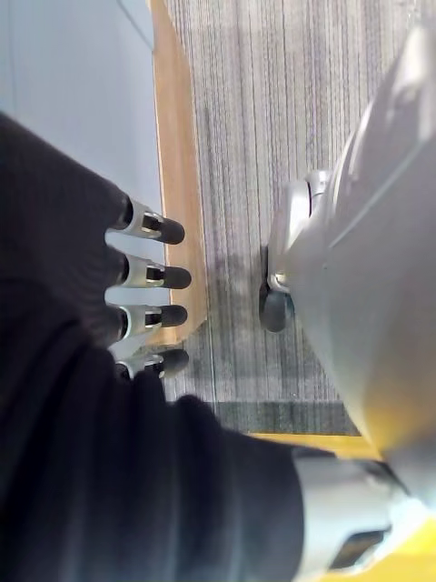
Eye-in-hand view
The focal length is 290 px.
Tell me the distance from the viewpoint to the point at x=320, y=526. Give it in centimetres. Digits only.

5.3

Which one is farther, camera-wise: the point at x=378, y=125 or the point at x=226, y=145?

point at x=226, y=145

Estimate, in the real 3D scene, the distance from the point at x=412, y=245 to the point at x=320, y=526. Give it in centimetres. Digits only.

6.5

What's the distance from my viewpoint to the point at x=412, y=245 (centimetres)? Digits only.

7.1

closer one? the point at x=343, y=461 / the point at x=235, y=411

point at x=343, y=461

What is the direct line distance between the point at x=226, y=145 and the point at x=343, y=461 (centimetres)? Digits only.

60.7

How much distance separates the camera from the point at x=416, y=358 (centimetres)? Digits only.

6.9

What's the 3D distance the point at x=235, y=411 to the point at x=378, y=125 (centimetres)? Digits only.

61.7

